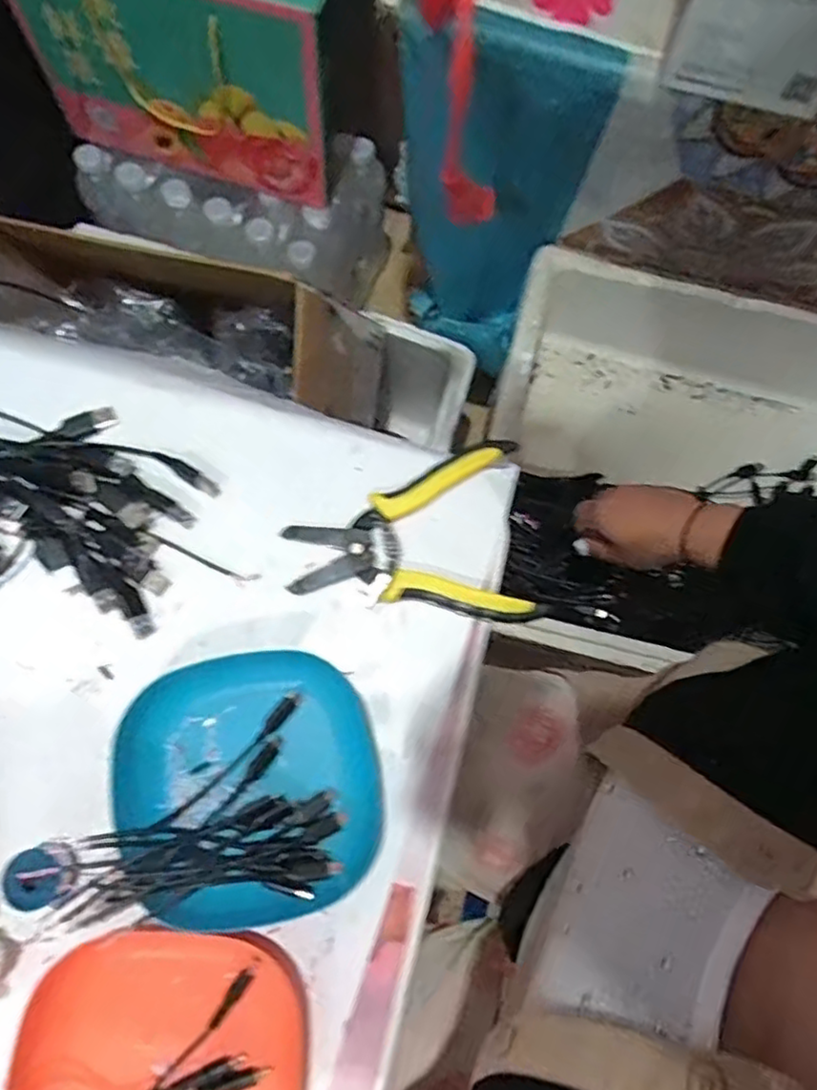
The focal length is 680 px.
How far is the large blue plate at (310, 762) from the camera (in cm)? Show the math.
Edge pixels: (247, 652), (247, 928)
Real size across the line of sight ~ 15.4 cm
Size in pixels = 928 - 652 = 276 px
Distance = focal length * real size / size in pixels = 680 * 15.4 / 276 = 37.9 cm
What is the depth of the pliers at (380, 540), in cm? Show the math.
Edge pixels: (282, 531), (549, 609)
Real size across the line of sight ~ 17.8 cm
Size in pixels = sqrt((549 - 282)**2 + (609 - 531)**2) = 278 px
Distance = focal length * real size / size in pixels = 680 * 17.8 / 278 = 43.5 cm
